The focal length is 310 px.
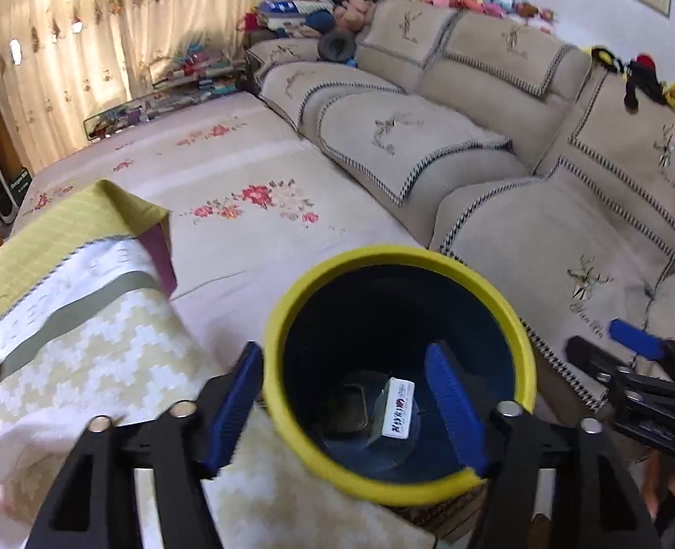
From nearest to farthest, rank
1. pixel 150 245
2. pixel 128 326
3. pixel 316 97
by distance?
1. pixel 128 326
2. pixel 150 245
3. pixel 316 97

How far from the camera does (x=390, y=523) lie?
149 millimetres

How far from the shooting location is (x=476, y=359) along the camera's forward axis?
0.30 m

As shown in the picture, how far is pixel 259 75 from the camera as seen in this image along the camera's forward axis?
157.8cm

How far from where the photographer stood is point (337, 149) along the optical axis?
1.15 m

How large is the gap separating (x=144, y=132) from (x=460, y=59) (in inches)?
74.92

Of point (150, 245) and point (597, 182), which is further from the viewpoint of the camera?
point (597, 182)

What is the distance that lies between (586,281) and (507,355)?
0.54 meters

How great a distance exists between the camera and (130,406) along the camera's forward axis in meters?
0.15

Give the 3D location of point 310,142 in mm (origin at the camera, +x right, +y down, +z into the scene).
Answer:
(-133, -648, 1408)

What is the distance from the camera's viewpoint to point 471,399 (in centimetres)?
7.7

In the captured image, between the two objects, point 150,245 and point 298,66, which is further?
point 298,66

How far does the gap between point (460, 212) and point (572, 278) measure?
1.128ft

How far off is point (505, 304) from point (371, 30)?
1970 mm

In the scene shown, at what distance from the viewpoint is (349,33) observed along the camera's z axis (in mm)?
1560

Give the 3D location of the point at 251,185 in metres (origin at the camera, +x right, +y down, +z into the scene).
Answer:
(-0.349, -0.357, 1.165)

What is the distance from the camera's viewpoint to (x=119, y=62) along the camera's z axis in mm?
1543

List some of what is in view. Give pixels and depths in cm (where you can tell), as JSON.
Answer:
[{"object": "tray", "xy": [346, 406], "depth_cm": 41.6}, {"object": "table", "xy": [110, 343], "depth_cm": 17.0}, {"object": "sofa", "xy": [568, 224], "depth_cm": 67.7}, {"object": "bin", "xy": [396, 378]}, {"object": "label", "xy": [397, 414], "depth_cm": 32.5}]
